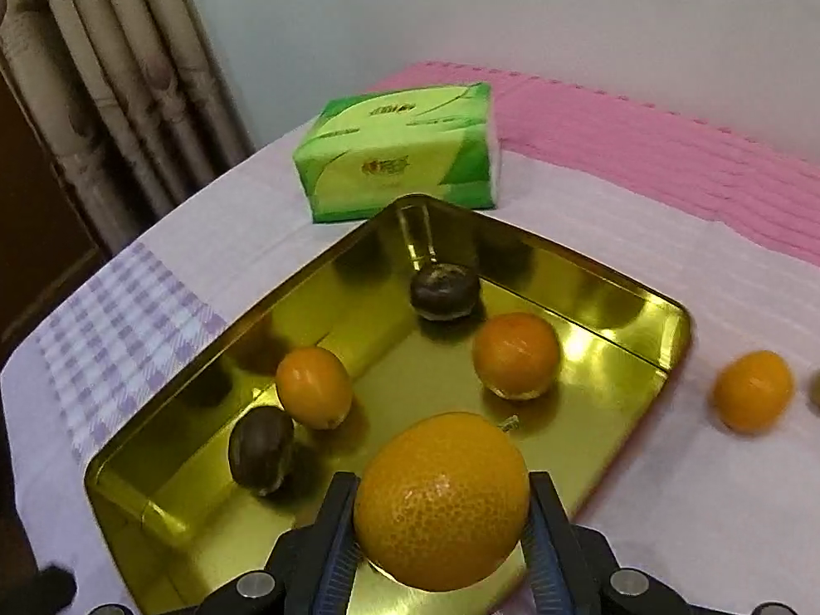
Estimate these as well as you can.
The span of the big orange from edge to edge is 0.036 meters.
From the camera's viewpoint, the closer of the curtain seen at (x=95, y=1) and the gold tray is the gold tray.
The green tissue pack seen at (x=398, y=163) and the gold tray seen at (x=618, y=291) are 0.172 meters apart.
